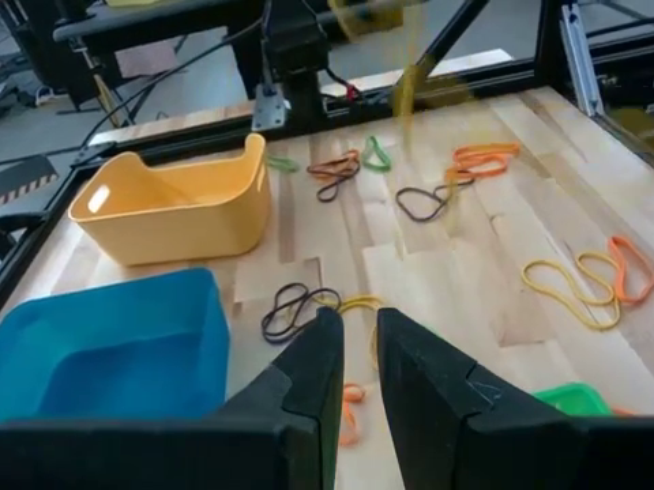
My fingers reach the green basket seen at (x=575, y=396) once I move 132 mm right, 105 mm down and 105 mm forward.
Measured in the wrist cam image, the blue basket seen at (x=112, y=353)'s vertical distance from the end effector's aim line is 172 mm down.
The blue basket seen at (x=112, y=353) has a depth from the camera of 404 mm.
The left/right displacement of the yellow basket seen at (x=181, y=211) relative to the tool tip is 144 mm left.
Lining my fingers up with the blue basket seen at (x=112, y=353) takes a sideways move of 202 mm left.
